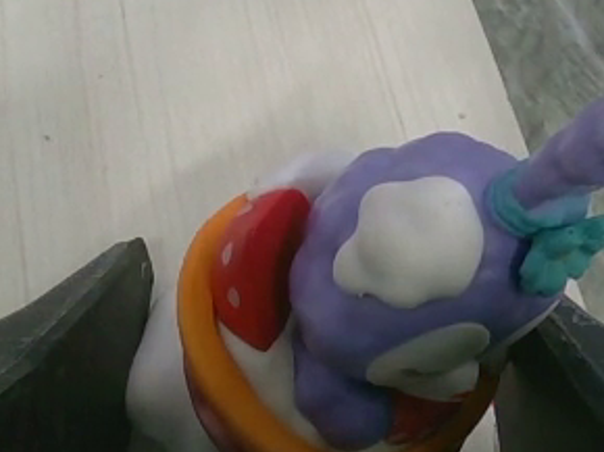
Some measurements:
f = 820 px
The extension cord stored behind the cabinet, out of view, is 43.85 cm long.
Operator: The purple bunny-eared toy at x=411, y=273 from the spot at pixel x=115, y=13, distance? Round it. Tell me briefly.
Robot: About 12 centimetres apart.
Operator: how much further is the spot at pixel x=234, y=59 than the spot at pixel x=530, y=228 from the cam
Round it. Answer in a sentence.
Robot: The gap is 10 centimetres.
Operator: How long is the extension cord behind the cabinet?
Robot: 43.85 cm
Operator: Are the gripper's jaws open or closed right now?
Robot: Open, wide apart
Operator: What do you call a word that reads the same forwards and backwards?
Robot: A palindrome
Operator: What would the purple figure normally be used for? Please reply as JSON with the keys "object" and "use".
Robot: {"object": "purple figure", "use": "play or decoration"}
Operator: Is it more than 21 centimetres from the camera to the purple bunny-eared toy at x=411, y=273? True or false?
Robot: false
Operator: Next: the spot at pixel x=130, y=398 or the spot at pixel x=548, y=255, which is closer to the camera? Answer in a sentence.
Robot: The spot at pixel x=548, y=255 is closest.
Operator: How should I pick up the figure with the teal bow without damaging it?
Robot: Hold it gently around its sturdy main body rather than by the thin part sticking out near the bow.
